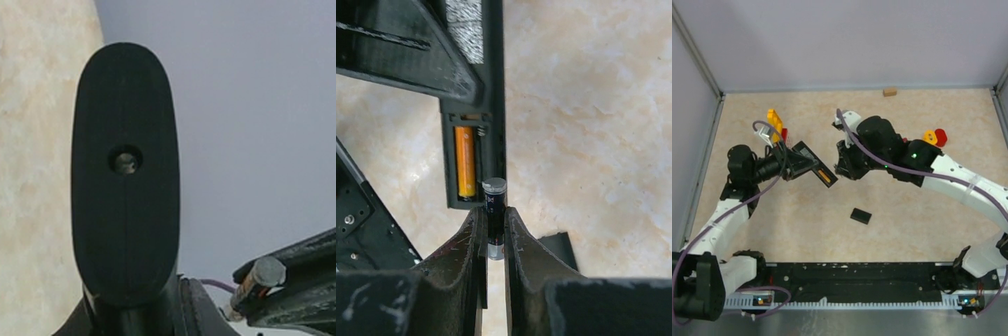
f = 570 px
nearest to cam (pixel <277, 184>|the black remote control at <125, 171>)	the black remote control at <125, 171>
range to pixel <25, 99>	571 millimetres
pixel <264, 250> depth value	911 millimetres
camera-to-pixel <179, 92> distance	874 millimetres
